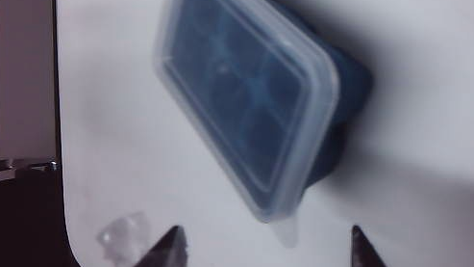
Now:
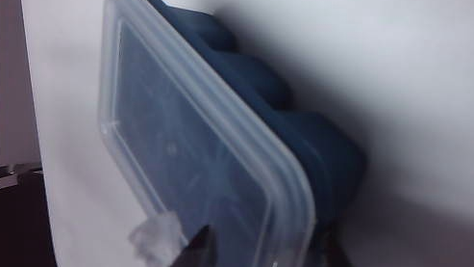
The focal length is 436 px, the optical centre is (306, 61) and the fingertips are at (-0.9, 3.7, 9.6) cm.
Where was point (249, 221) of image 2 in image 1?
[282, 115]
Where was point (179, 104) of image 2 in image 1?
[228, 36]
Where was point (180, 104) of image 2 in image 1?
[228, 36]
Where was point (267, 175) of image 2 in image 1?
[307, 68]
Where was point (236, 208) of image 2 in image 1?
[272, 109]
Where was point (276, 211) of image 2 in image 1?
[307, 90]
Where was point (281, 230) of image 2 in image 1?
[312, 104]
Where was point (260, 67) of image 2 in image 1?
[291, 13]
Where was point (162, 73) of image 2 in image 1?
[222, 10]
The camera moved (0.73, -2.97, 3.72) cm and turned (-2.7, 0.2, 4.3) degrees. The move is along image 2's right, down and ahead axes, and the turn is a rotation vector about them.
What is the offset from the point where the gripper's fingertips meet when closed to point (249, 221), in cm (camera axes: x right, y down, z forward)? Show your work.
Match in image 1: (282, 115)
Lens distortion: small
With the camera's turn undone = (282, 115) rotated by (2.7, -0.2, -4.3) degrees = (284, 96)
Parallax in y = 96 - 221 = -125 px
Pixels from centre = 96 - 61 = 35 px
Depth = (focal length * move down - pixels from centre * move ahead) / parallax = (436 * (-2.97) - 35 * 3.72) / (-125) = (-1294.92 - 130.2) / (-125) = -1425.12 / (-125) = 11.4 cm
Right of the camera = (x - centre x) * depth / focal length = (249 - 306) * 11.4 / 436 = -1.5 cm
Down from the camera = (y - centre y) * depth / focal length = (221 - 61) * 11.4 / 436 = 4.2 cm
From the fingertips = (right, down, depth) - fingertips = (-1.5, 4.2, 11.4) - (-0.9, 3.7, 9.6) = (-0.6, 0.5, 1.8) cm
Between the fingers? maybe
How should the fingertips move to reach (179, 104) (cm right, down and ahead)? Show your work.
Match in image 1: (228, 36)
Lens distortion: small
With the camera's turn undone = (228, 36) rotated by (2.7, -0.2, -4.3) degrees = (224, 21)
Parallax in y = 21 - 104 = -83 px
Pixels from centre = 21 - 61 = -40 px
Depth = (focal length * move down - pixels from centre * move ahead) / parallax = (436 * (-2.97) - (-40) * 3.72) / (-83) = (-1294.92 - (-148.8)) / (-83) = -1146.12 / (-83) = 13.8 cm
Right of the camera = (x - centre x) * depth / focal length = (179 - 306) * 13.8 / 436 = -4.0 cm
Down from the camera = (y - centre y) * depth / focal length = (104 - 61) * 13.8 / 436 = 1.4 cm
From the fingertips = (right, down, depth) - fingertips = (-4.0, 1.4, 13.8) - (-0.9, 3.7, 9.6) = (-3.1, -2.3, 4.2) cm
Between the fingers? no
